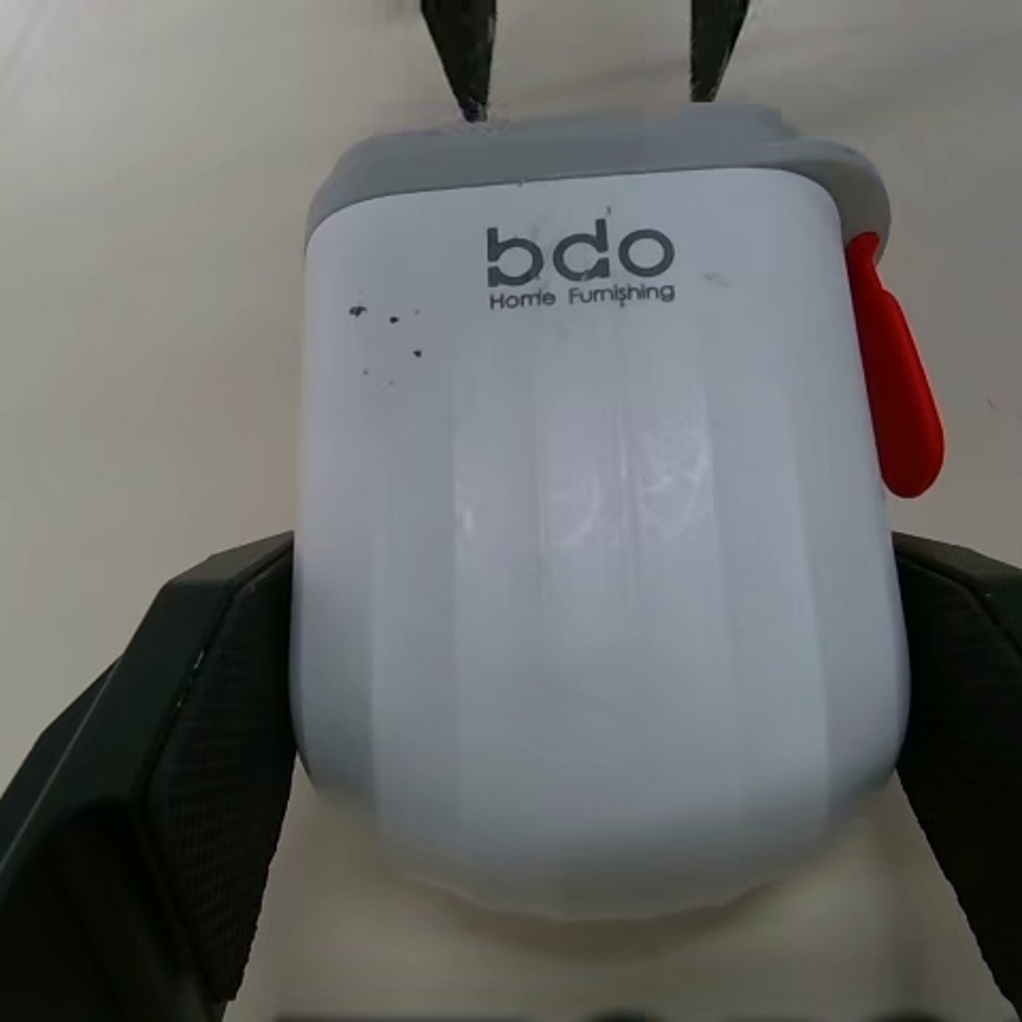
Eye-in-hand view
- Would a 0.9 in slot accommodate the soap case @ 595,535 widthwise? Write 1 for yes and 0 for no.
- 0
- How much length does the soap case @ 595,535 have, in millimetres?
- Maybe 82 mm.
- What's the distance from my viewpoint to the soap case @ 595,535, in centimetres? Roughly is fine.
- About 8 cm.
